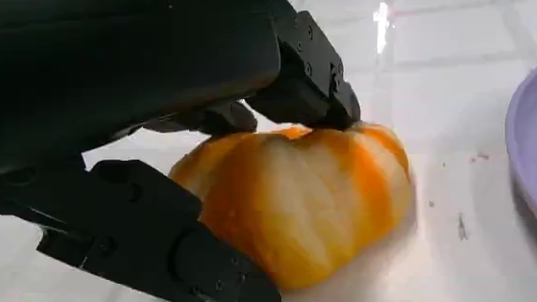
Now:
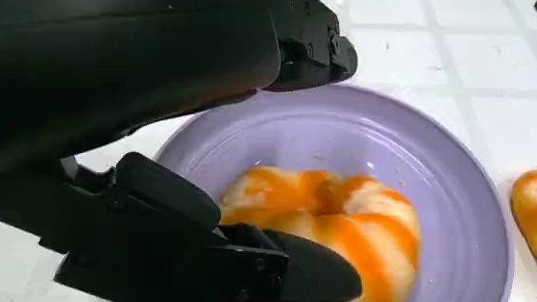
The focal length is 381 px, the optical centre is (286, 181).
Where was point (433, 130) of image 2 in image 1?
out of view
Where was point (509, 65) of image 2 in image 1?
out of view
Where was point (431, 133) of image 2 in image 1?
out of view
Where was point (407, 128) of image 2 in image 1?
out of view
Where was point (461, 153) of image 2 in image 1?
out of view
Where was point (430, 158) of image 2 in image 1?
out of view
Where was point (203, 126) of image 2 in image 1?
out of view
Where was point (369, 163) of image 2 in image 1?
out of view
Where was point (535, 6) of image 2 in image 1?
out of view
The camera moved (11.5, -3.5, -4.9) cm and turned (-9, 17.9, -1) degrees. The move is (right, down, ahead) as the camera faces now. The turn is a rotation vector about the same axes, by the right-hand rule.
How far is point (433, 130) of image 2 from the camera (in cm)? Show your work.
In image 1: out of view, so can't triangulate
Depth ~ 23.8 cm
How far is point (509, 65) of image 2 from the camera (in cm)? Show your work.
In image 1: out of view, so can't triangulate
Depth ~ 32.5 cm
